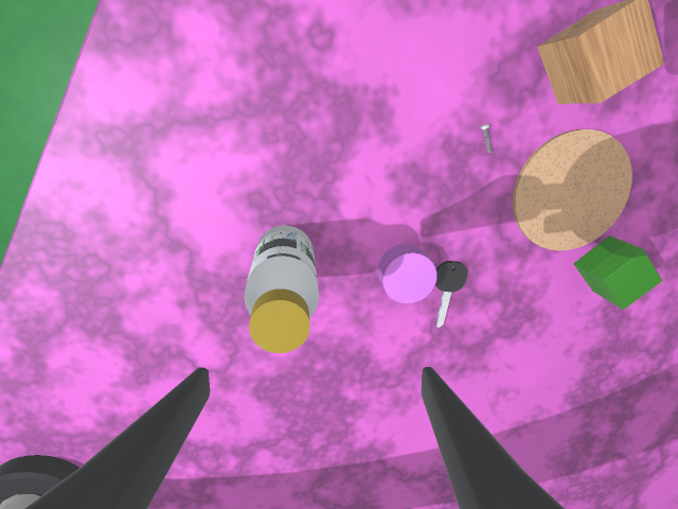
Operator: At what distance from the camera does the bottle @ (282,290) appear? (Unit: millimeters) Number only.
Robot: 203
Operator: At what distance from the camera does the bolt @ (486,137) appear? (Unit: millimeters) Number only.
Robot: 281
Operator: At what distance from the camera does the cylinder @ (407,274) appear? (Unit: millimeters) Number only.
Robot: 292
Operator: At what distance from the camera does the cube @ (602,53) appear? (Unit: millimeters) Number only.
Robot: 234
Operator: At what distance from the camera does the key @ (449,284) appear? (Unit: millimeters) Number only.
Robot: 320
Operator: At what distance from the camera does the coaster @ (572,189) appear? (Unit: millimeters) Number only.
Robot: 302
